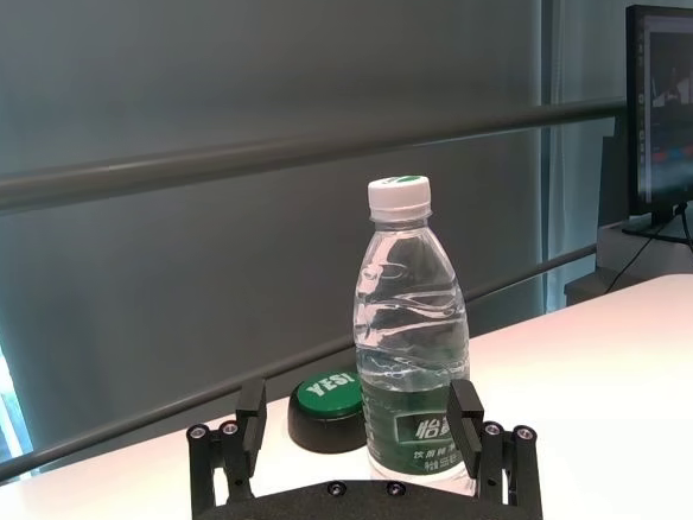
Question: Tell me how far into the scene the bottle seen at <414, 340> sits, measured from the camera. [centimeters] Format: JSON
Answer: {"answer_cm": 23.4}

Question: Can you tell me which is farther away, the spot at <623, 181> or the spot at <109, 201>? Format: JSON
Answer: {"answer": "spot at <623, 181>"}

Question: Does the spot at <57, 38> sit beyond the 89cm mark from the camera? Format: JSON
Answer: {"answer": false}

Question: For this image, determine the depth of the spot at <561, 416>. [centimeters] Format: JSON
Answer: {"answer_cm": 39.2}

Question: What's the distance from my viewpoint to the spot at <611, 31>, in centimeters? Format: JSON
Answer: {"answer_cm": 133.5}

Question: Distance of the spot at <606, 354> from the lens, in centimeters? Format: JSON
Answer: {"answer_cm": 47.8}

